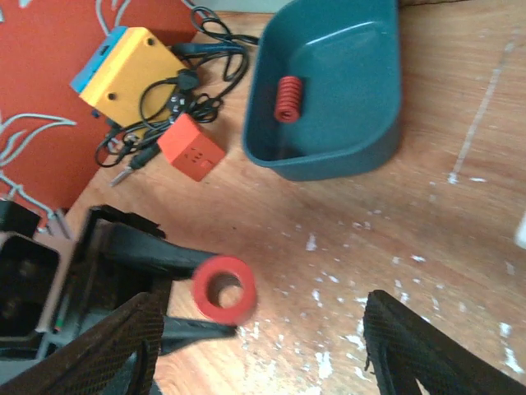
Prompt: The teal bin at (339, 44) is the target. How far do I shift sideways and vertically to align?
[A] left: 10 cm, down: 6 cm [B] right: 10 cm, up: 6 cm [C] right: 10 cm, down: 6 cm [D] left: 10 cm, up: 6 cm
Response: B

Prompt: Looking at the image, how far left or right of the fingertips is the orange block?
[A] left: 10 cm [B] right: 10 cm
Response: A

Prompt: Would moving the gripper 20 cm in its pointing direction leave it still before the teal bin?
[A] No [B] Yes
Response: B

